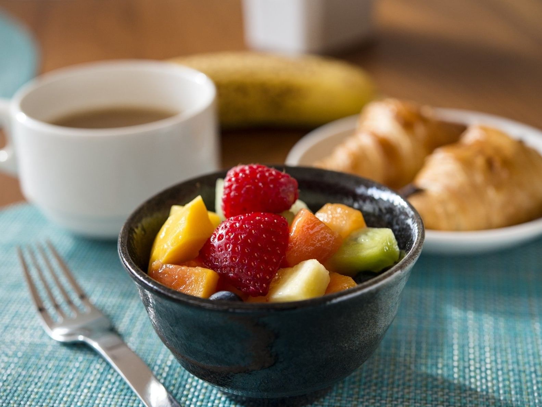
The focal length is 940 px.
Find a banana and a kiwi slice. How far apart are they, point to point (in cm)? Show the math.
Banana: pixel (283, 87), depth ≈ 63.2 cm
Kiwi slice: pixel (366, 252), depth ≈ 34.6 cm
Gap across the image ≈ 9.9 cm
Depth gap = 63.2 - 34.6 = 28.6 cm
Distance = sqrt(gap across the image^2 + depth gap^2) = sqrt(9.9^2 + 28.6^2) = 30.3 cm
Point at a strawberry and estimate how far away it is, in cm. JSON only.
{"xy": [248, 250], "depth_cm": 33.2}
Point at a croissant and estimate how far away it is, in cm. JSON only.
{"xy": [391, 142], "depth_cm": 52.9}
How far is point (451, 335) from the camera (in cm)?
40.1
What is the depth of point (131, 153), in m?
0.45
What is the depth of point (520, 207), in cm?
47.6
